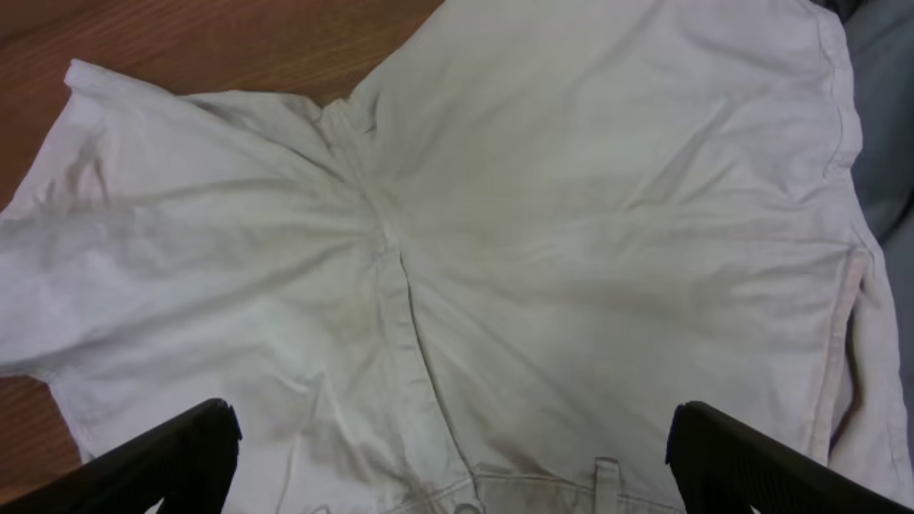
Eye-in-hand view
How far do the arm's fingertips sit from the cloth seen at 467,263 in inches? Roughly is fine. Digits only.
9
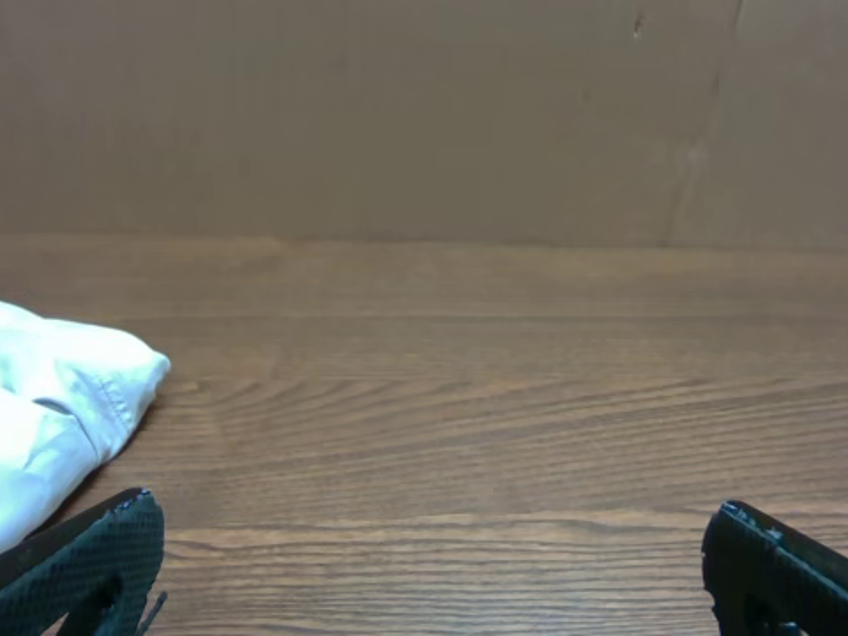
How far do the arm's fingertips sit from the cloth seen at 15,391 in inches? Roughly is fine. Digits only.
11
